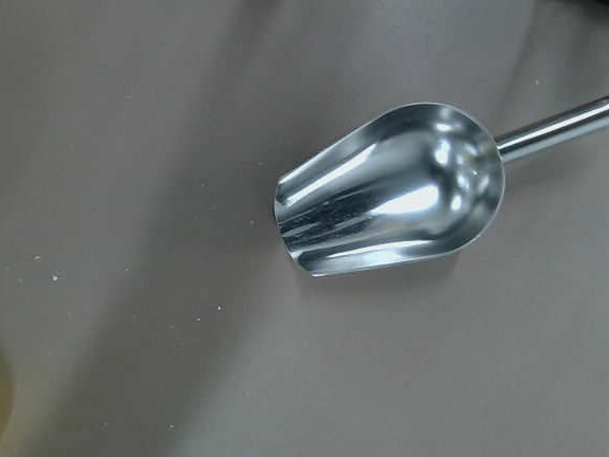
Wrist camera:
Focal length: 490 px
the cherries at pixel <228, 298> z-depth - cherries not found
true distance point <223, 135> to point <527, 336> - 25.2 centimeters
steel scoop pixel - <391, 204>
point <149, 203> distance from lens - 34.4 centimeters
